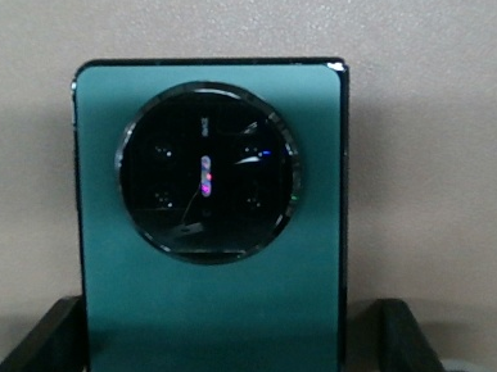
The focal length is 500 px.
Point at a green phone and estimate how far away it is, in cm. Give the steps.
Location: (212, 248)
Opposite edges: (81, 241), (344, 241)
Span in the image = 344 - 81 = 263 px
Actual span: about 6.8 cm
Distance = focal length * actual span / span in the image = 500 * 6.8 / 263 = 12.9 cm
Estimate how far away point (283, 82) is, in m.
0.124
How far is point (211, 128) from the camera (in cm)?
12.2
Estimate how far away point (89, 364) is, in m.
0.133
